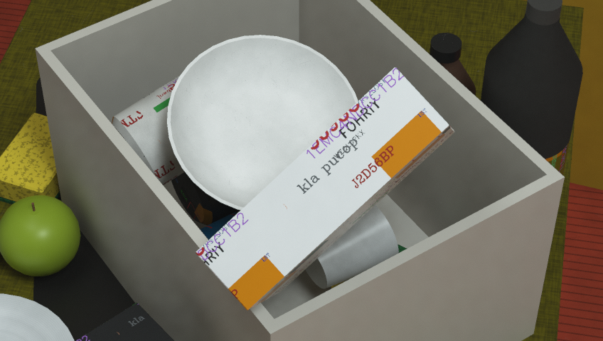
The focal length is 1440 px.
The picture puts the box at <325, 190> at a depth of 1.08 m.
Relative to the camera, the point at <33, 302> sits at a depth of 1.39 m.
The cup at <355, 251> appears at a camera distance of 1.35 m.
